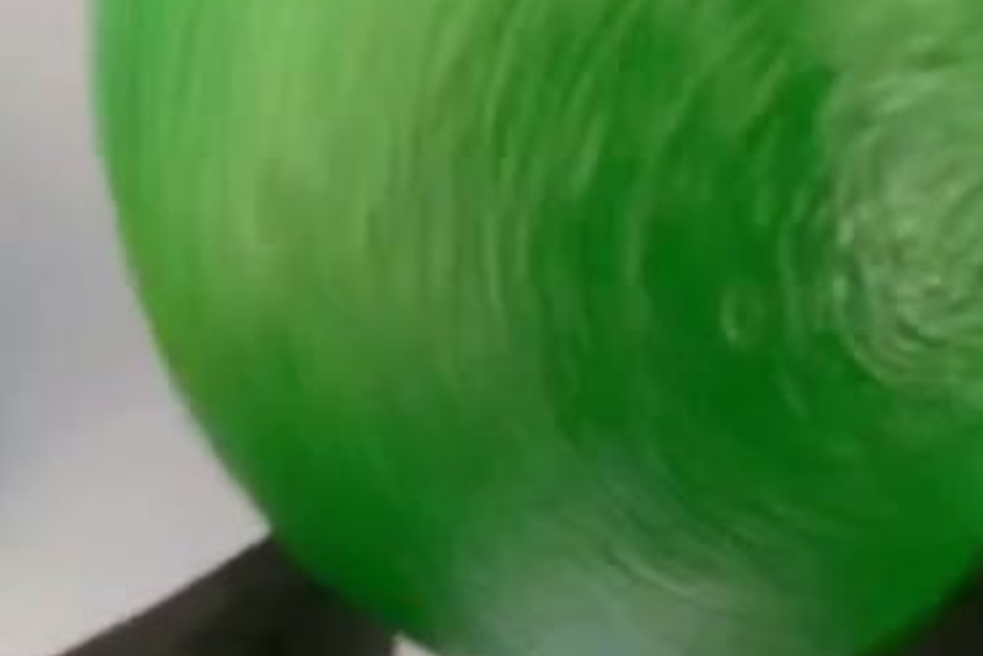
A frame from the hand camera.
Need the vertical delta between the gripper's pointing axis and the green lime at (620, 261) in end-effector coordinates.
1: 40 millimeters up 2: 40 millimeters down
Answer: 1
